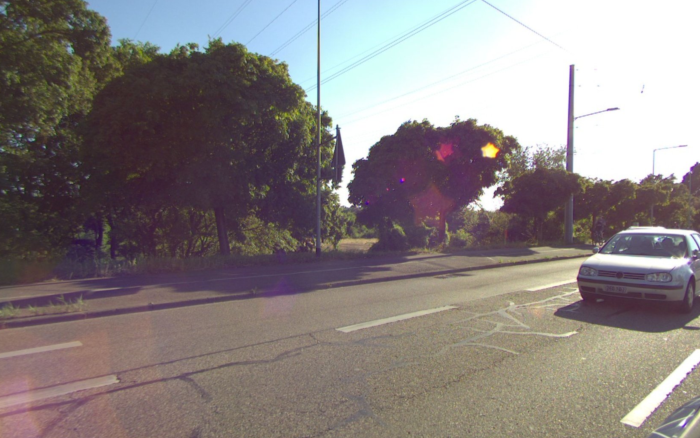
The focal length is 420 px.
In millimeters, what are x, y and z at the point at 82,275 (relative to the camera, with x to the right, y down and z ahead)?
(-5960, 1205, 9088)

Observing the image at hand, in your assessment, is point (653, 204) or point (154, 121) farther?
point (653, 204)

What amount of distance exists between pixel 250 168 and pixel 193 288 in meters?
5.06

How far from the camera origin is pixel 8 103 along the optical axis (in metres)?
13.6

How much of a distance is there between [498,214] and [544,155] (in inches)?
383

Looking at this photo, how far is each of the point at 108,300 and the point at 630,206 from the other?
42085 mm

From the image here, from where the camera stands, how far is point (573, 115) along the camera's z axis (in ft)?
94.6

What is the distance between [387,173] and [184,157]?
841 centimetres

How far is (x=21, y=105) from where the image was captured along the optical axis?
13.3 meters

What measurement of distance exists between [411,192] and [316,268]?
7535 mm

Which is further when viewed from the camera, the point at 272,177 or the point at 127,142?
the point at 272,177

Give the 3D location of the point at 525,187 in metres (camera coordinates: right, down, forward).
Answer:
(10.40, -1.78, 25.86)

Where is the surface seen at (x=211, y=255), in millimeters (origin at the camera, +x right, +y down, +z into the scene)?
(-4263, 1087, 12814)

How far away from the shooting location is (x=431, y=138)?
56.0 feet

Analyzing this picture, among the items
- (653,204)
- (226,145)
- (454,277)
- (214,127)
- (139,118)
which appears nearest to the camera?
(139,118)

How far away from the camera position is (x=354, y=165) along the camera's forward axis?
17896 mm

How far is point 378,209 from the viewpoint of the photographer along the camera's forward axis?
60.1ft

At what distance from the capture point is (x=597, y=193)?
102 ft

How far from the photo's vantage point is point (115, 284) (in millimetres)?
8513

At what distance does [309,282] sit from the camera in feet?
31.5

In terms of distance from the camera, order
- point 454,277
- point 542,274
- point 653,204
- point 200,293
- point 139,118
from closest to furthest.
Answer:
point 200,293, point 139,118, point 454,277, point 542,274, point 653,204

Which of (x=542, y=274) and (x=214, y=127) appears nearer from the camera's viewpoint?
(x=214, y=127)

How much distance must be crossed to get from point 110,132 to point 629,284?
37.1ft
